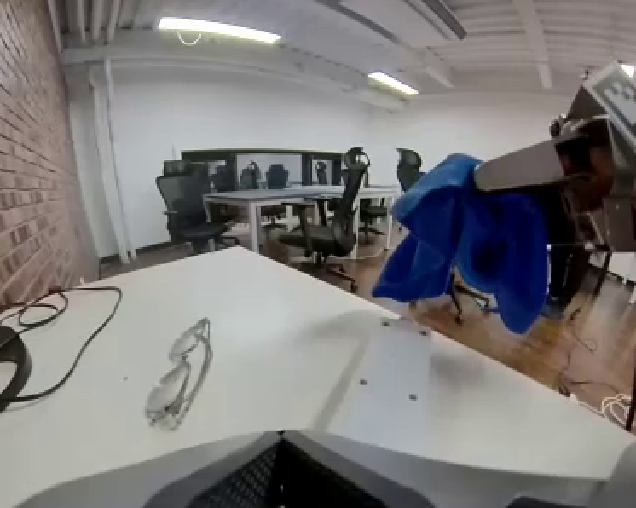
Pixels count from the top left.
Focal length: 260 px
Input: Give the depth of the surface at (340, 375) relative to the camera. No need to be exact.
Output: ~22cm
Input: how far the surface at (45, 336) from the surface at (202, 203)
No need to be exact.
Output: ~285cm
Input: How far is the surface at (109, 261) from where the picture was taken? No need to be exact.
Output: ~276cm
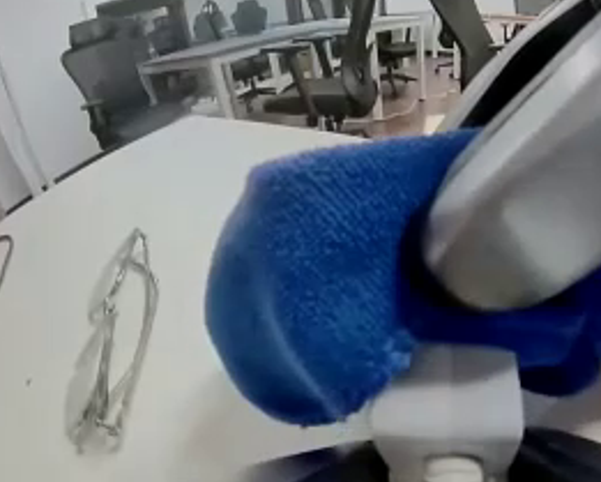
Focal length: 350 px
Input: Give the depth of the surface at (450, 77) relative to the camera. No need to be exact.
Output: ~344cm
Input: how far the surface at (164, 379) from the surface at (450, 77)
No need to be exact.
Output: ~413cm
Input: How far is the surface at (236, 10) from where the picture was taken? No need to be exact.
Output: ~365cm
